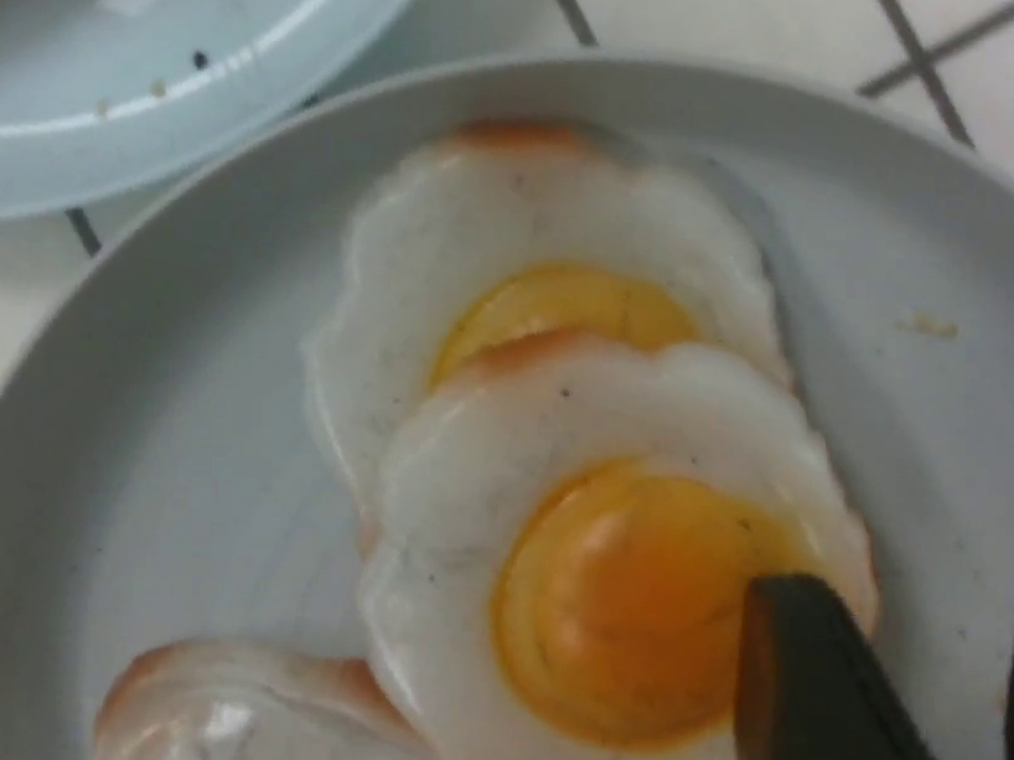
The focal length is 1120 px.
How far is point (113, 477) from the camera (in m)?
0.173
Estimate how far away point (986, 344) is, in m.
0.162
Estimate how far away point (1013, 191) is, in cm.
14.6
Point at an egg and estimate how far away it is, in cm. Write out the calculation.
Location: (606, 481)
Edges: (362, 573), (873, 573)
Size in the image = 873 - 362 = 511 px
True size ≈ 7.0 cm
Distance from the camera = focal length · true size / size in the image = 1120 · 7.0 / 511 = 15.3 cm
